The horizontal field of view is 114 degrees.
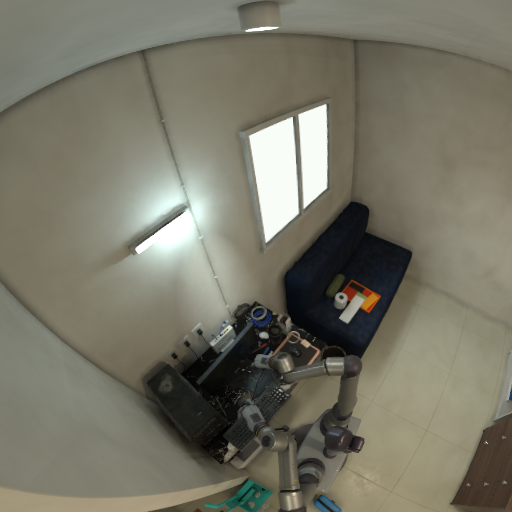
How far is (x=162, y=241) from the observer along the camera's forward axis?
3.581ft

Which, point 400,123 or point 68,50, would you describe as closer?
point 68,50

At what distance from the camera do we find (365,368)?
2130mm

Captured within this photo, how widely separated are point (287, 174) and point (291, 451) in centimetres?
151.3

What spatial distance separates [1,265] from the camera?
21.96 inches

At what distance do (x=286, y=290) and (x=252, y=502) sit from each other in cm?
187.9

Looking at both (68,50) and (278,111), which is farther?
(278,111)

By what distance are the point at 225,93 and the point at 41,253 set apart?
0.999 meters

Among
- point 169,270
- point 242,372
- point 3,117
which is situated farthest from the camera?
point 242,372

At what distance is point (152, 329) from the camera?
123.7 centimetres

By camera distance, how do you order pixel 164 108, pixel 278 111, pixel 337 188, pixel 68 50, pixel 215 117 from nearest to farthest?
pixel 68 50, pixel 164 108, pixel 215 117, pixel 278 111, pixel 337 188

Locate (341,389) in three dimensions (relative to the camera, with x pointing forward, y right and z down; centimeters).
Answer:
(100.1, 38.2, 59.7)

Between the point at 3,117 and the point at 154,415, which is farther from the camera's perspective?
the point at 154,415

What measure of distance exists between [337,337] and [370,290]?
0.552 metres

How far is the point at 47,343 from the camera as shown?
66.7cm

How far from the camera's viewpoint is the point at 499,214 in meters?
1.560

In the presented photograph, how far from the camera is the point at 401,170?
2.100m

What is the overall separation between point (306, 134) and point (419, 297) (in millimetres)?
2250

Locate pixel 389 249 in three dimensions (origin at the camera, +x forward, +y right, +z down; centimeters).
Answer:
(255.8, 146.1, -7.1)

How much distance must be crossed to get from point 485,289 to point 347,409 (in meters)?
2.358

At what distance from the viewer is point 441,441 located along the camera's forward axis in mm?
1428

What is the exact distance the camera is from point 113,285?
0.968 meters

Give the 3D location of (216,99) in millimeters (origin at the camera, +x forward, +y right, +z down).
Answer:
(980, -174, -689)
